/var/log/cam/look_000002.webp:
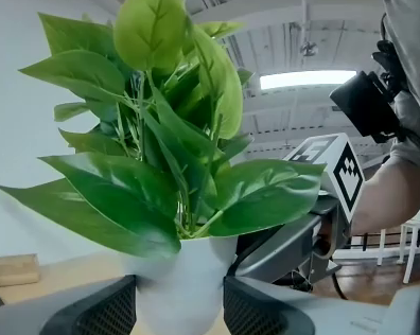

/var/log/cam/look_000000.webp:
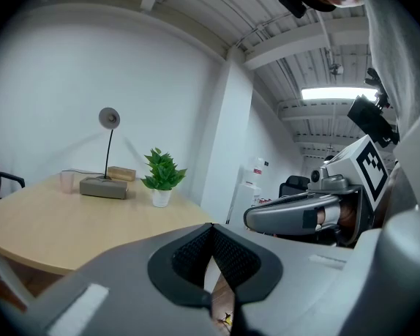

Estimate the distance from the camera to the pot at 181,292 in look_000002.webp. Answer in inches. 2.9 inches.
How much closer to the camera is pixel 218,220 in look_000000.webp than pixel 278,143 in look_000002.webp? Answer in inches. 124.6 inches.
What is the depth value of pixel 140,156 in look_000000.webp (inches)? 37.1 inches.
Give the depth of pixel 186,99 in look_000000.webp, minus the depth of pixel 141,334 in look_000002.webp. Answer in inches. 36.8 inches.
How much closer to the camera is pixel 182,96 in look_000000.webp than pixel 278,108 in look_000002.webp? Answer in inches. 70.6 inches.
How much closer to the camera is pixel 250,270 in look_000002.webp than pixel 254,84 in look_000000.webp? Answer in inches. 60.3 inches.
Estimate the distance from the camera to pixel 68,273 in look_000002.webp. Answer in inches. 13.8 inches.
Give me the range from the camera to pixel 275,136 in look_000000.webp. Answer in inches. 93.5 inches.
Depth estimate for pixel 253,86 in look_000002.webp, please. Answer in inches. 105.1 inches.
